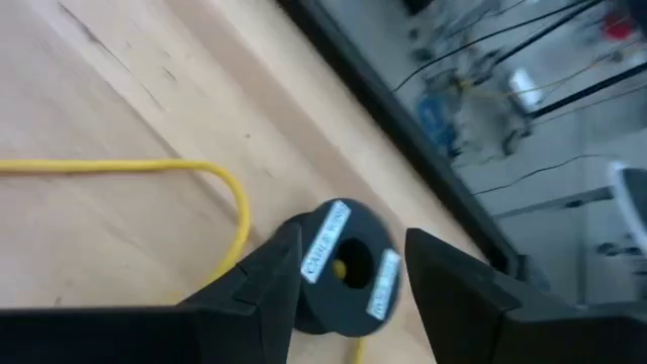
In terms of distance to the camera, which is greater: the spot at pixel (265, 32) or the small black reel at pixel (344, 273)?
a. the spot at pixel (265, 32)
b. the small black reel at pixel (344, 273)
a
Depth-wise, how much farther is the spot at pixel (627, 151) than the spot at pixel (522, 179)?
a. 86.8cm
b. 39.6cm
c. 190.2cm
c
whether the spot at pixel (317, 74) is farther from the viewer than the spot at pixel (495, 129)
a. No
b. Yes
a
